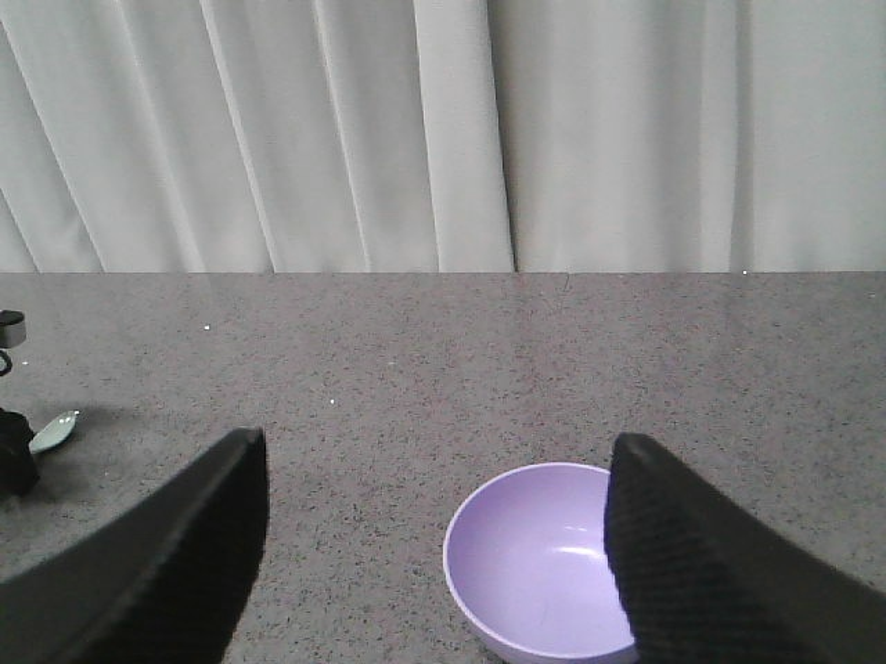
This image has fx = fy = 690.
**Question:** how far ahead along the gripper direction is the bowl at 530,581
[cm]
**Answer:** I'd say 22.7 cm.

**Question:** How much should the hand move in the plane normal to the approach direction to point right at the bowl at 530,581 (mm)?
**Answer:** The gripper should go 56 mm to the right and 231 mm down.

